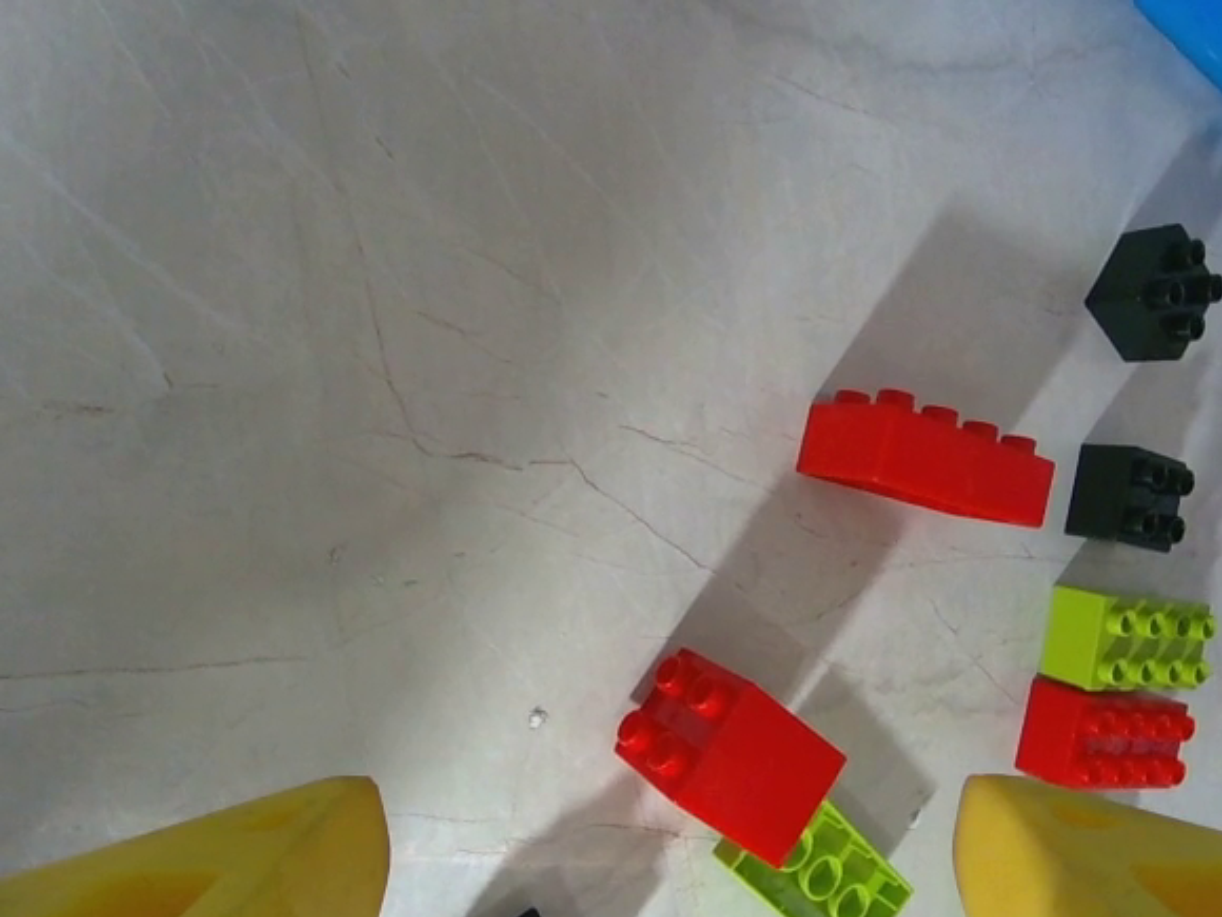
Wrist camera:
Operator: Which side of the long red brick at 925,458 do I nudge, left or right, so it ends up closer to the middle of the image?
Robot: right
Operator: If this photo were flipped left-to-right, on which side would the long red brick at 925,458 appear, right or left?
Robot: left
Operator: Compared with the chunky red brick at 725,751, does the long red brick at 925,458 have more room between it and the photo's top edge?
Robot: no
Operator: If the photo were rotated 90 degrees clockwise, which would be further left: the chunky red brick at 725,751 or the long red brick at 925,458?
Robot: the chunky red brick
